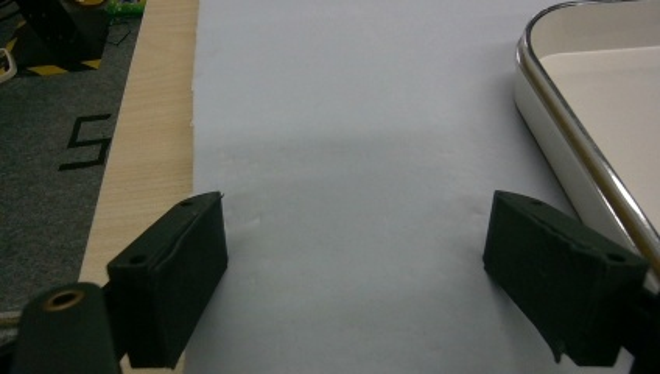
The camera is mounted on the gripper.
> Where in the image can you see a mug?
not in this picture
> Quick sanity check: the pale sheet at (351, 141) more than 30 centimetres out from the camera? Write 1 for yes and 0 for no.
0
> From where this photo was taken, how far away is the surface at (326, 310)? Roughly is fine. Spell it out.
ten centimetres
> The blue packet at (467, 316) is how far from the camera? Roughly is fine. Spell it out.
not found
